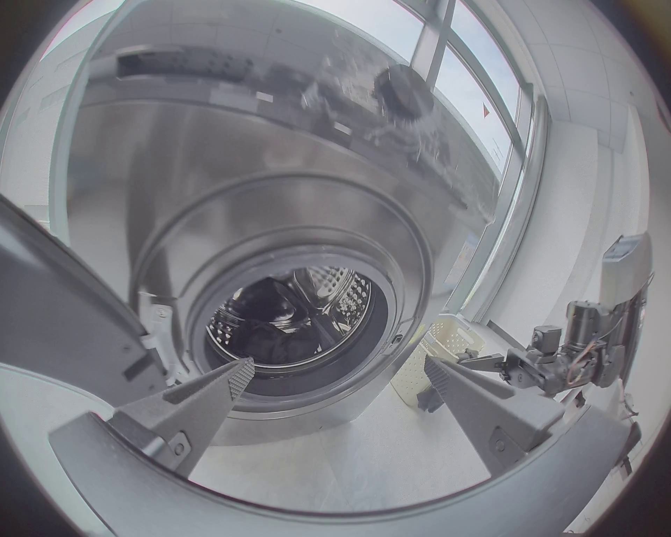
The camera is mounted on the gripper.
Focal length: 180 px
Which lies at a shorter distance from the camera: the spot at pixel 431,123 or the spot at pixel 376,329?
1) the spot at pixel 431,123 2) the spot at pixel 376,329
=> 1
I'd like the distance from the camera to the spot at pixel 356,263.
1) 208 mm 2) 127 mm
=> 1
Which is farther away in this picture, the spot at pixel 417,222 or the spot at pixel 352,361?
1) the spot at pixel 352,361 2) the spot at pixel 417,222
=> 1
